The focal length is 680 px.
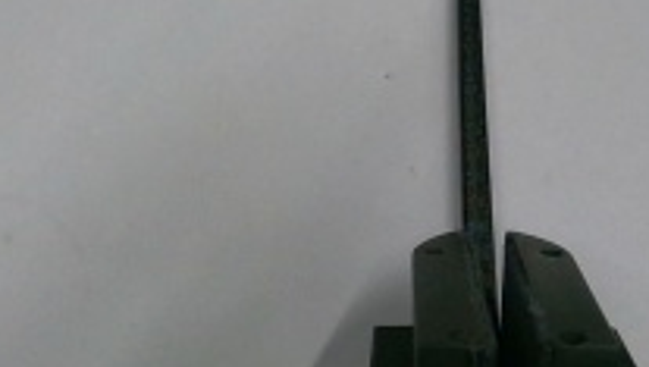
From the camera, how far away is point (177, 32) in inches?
5.65

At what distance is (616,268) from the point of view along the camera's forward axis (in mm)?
112

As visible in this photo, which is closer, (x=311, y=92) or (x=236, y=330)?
(x=236, y=330)

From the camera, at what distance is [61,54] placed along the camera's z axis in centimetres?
14.2

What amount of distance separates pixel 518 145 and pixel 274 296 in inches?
2.09

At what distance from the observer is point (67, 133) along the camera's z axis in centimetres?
13.3

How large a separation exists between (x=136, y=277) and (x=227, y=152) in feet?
0.091

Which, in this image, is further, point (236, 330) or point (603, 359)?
point (236, 330)

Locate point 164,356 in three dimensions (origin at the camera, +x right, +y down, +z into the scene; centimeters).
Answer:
(-2.5, 2.8, 11.1)

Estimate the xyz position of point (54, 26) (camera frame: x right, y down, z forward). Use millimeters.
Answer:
(-52, -30, 146)

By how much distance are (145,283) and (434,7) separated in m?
0.079

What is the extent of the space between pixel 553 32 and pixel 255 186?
0.226ft

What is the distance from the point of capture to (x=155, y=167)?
12.9 centimetres

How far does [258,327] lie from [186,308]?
0.49 inches

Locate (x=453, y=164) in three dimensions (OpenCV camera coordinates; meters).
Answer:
(0.024, -0.003, 0.125)

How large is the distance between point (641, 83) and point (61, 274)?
0.113 m

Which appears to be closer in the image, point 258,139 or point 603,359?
point 603,359

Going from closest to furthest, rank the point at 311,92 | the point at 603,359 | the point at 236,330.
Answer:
1. the point at 603,359
2. the point at 236,330
3. the point at 311,92

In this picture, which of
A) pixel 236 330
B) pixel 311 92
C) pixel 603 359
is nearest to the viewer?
pixel 603 359

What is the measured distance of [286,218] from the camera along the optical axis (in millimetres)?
122

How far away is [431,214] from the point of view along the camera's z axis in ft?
0.393

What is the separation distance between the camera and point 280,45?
0.462 feet

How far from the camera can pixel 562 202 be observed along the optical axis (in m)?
0.120
